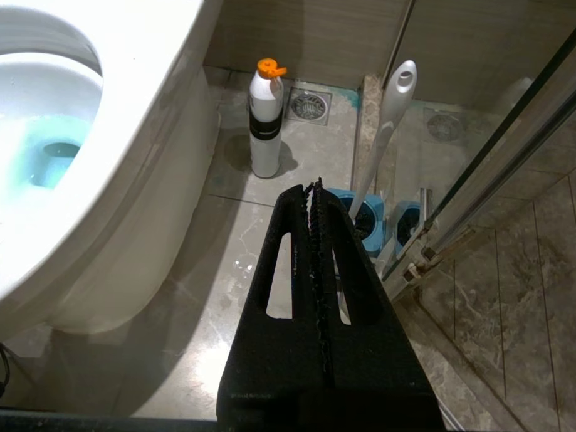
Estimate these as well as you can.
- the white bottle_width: 5.7 cm
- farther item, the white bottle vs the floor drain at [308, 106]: The floor drain
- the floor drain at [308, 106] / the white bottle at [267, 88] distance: 32.2 cm
